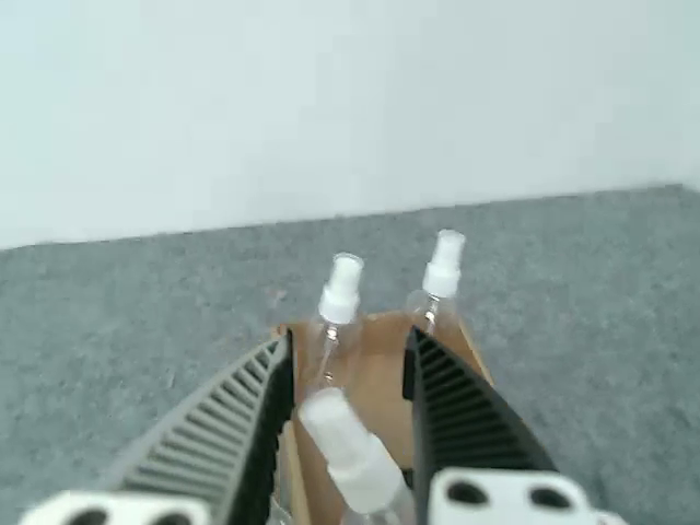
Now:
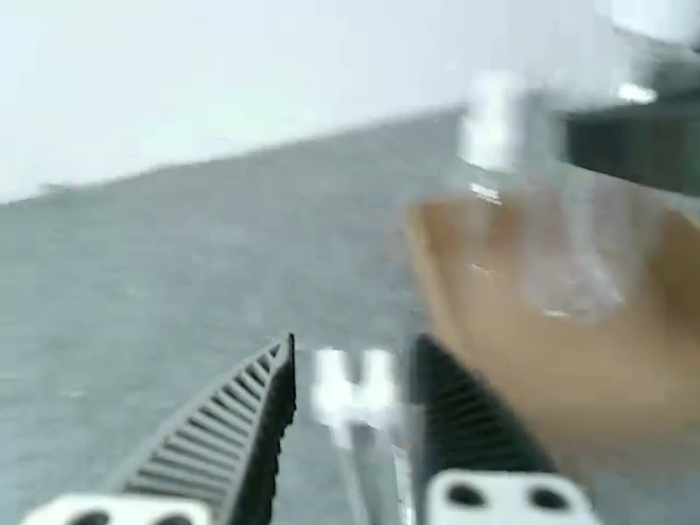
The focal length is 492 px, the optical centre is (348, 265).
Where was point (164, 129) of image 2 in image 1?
[45, 208]
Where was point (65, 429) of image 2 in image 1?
out of view
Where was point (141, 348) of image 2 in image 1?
[4, 438]
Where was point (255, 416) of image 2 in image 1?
on the gripper
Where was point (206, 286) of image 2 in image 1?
[75, 375]
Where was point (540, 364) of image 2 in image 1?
hidden
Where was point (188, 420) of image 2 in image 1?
on the gripper
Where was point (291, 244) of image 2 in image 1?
[164, 337]
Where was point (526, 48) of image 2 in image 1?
[384, 177]
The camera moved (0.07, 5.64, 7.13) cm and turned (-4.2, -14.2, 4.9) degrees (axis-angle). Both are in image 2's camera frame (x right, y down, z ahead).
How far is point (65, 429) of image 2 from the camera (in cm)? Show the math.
In image 1: out of view, so can't triangulate
Depth by eye: about 30.6 cm
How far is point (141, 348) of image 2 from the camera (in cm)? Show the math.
In image 1: (4, 438)
Lens distortion: small
Without the rotation = (4, 438) rotated by (4.2, 14.2, -4.9) degrees = (178, 400)
Parallax in y = 400 - 348 = 52 px
Pixels from centre = 400 - 265 = 135 px
Depth = (focal length * move down - pixels from centre * move ahead) / parallax = (492 * 5.64 - 135 * 7.13) / 52 = (2774.88 - 962.55) / 52 = 1812.33 / 52 = 34.9 cm
